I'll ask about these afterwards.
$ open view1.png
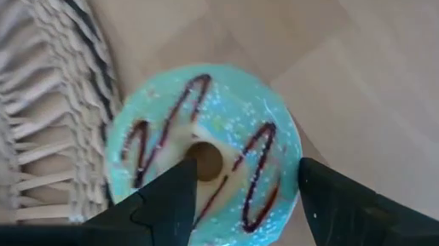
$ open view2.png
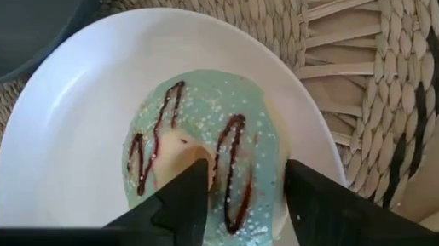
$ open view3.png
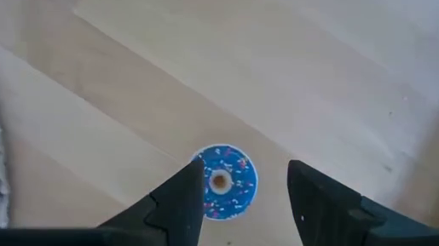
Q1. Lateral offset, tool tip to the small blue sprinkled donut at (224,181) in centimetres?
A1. left 1.0 centimetres

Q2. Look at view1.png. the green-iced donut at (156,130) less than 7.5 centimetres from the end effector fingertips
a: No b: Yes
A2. b

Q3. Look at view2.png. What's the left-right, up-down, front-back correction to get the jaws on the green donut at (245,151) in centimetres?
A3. left 0.3 centimetres; up 1.3 centimetres; back 0.6 centimetres

